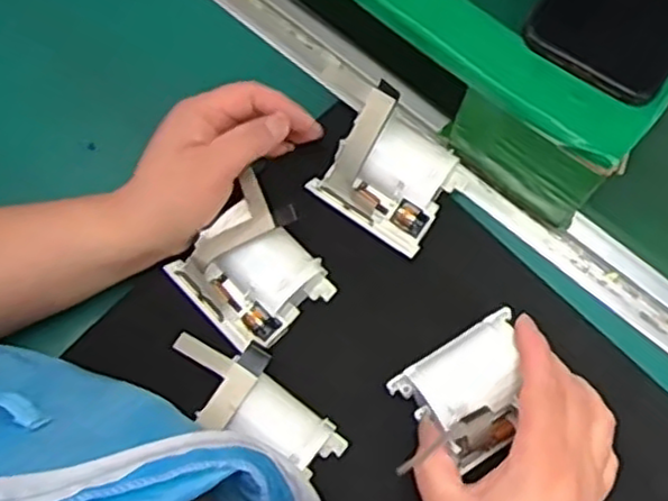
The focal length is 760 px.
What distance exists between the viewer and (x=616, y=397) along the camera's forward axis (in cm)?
46.8

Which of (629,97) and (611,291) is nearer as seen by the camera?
(629,97)

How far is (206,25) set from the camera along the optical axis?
0.900 metres

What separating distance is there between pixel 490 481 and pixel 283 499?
0.108 metres

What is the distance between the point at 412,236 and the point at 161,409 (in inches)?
7.38

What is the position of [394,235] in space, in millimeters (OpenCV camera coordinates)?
(38, -9, 474)

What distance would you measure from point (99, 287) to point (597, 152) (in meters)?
0.297

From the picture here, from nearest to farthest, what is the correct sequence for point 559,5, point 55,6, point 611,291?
point 611,291
point 559,5
point 55,6

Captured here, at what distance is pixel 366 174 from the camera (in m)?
0.471

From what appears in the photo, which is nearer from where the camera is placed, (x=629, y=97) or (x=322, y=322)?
(x=629, y=97)

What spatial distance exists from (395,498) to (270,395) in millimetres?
95

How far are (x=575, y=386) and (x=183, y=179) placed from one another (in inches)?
9.59

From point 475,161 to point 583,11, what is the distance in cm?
18.7

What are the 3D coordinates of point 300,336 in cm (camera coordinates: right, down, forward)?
(-2.1, 5.3, 46.7)

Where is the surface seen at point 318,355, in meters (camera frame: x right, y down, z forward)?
(-0.010, 0.064, 0.465)

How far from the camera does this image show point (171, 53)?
932 millimetres

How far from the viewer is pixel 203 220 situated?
1.467 ft

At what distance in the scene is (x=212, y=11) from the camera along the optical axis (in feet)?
2.896

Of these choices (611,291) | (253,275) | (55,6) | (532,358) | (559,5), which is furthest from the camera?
(55,6)

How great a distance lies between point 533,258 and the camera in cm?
49.0

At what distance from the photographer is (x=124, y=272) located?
464 millimetres

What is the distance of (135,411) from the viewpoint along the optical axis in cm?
35.7

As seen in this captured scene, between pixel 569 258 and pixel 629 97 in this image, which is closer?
pixel 629 97
